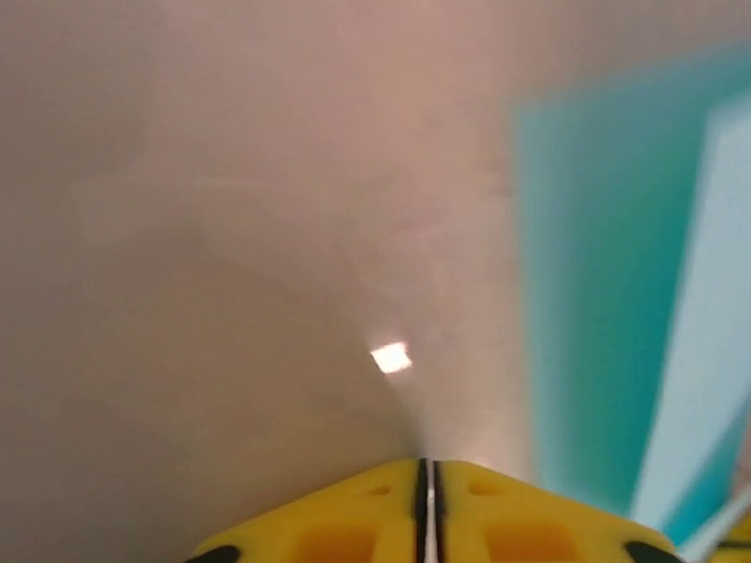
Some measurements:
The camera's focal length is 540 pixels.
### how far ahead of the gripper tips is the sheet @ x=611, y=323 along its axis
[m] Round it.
0.03

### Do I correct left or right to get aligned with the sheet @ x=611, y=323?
right

